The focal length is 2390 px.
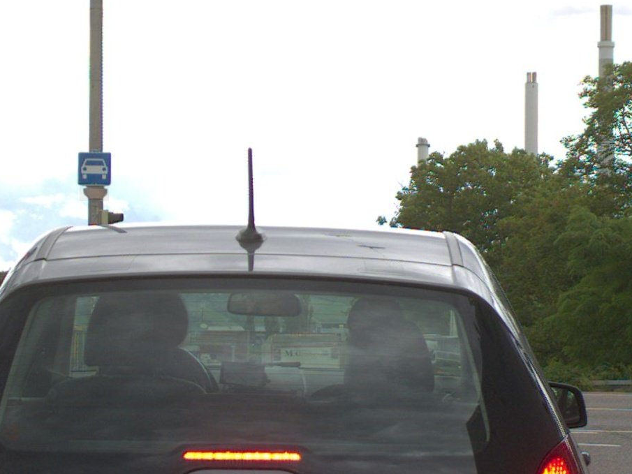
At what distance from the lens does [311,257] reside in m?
5.54

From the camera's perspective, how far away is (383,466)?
5.50 metres

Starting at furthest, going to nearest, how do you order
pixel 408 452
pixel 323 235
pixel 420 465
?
pixel 323 235 > pixel 420 465 > pixel 408 452

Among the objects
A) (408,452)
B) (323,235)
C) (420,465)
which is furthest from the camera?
(323,235)

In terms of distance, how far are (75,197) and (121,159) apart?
42.4 inches

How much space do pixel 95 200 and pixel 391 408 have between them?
3777cm

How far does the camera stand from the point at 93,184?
142 feet

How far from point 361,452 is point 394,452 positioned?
0.09 metres

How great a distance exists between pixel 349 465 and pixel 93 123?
38511mm

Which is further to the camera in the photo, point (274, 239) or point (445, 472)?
point (274, 239)

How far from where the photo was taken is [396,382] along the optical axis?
5178 millimetres

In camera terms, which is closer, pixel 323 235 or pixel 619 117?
pixel 323 235

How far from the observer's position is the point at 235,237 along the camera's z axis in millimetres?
6176

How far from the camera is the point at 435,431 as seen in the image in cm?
554

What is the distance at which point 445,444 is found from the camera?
5112 mm

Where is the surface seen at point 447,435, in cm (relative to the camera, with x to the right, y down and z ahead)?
(29, 43, 519)

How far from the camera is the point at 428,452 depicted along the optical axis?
508 centimetres

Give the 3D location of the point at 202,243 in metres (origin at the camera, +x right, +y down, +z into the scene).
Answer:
(-0.28, 0.01, 5.86)

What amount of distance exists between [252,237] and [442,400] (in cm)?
123

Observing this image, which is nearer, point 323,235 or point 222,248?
point 222,248

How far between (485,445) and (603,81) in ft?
237

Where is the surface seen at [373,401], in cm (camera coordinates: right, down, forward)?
(15, 43, 621)

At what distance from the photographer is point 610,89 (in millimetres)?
76283
